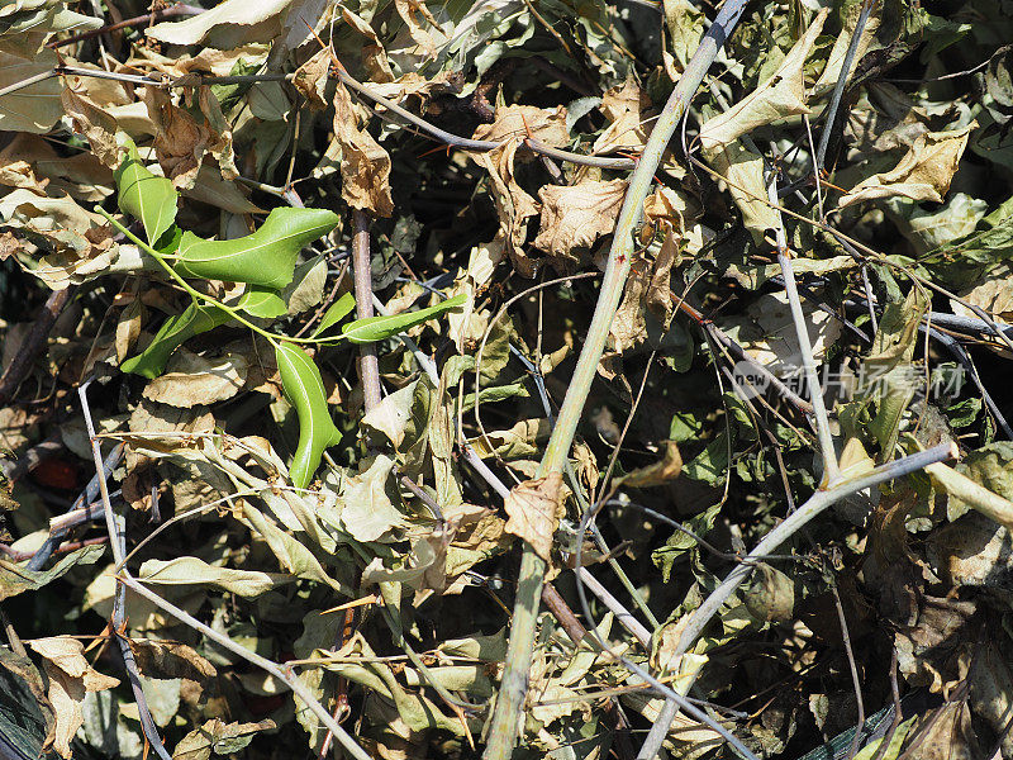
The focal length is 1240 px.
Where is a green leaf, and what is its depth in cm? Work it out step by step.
Position in the image: (256, 250)
Endpoints: (177, 271), (339, 219)
Size in pixels = sqrt((339 - 177)^2 + (271 - 219)^2) = 170 px
Actual size ≈ 6.7 cm
Distance = focal length * actual size / size in pixels = 1240 * 6.7 / 170 = 48.9 cm
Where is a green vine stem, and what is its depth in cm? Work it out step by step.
Position in the image: (191, 288)
Endpoints: (95, 209), (318, 341)
Size in pixels = sqrt((318 - 95)^2 + (341 - 209)^2) = 259 px
Actual size ≈ 10.4 cm
Distance = focal length * actual size / size in pixels = 1240 * 10.4 / 259 = 49.8 cm
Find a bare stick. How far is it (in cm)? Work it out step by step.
Position in the image: (805, 350)
Endpoints: (770, 183), (833, 481)
Size in pixels = sqrt((833 - 770)^2 + (481 - 183)^2) = 305 px
Actual size ≈ 11.4 cm
Distance = focal length * actual size / size in pixels = 1240 * 11.4 / 305 = 46.3 cm
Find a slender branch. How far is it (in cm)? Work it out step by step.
Position in the image: (479, 145)
Endpoints: (338, 76), (631, 167)
Size in pixels = sqrt((631 - 338)^2 + (167 - 76)^2) = 307 px
Actual size ≈ 12.5 cm
Distance = focal length * actual size / size in pixels = 1240 * 12.5 / 307 = 50.5 cm
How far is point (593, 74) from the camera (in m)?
0.559
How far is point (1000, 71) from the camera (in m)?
0.547
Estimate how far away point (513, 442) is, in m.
0.516
